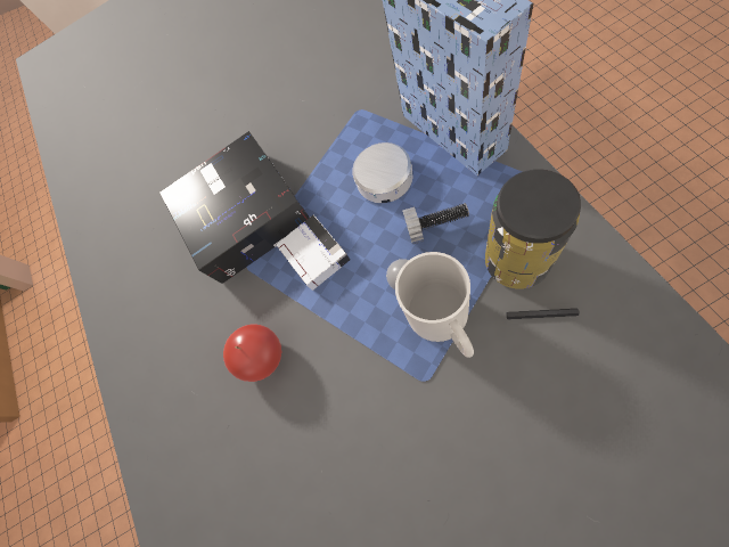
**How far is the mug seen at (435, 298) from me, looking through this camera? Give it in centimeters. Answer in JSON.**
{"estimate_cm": 52.7}

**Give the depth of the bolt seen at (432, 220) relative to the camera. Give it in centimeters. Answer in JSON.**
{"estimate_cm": 53.6}

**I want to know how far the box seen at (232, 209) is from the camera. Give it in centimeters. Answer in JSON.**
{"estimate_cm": 57.4}

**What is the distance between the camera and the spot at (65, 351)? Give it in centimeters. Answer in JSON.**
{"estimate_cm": 160.3}

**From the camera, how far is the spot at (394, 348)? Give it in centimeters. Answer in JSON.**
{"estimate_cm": 52.1}

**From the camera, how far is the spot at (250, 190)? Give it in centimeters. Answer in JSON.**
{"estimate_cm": 57.8}

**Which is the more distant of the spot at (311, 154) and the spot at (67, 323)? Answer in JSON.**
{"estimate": "spot at (67, 323)"}

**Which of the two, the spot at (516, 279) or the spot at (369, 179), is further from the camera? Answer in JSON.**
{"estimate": "spot at (369, 179)"}

